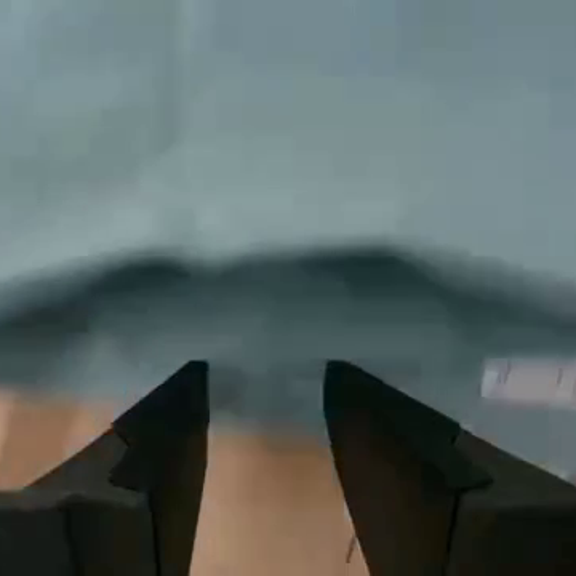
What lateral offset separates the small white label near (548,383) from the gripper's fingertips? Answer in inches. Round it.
right: 3 in
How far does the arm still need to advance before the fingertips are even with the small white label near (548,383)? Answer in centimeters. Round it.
roughly 1 cm
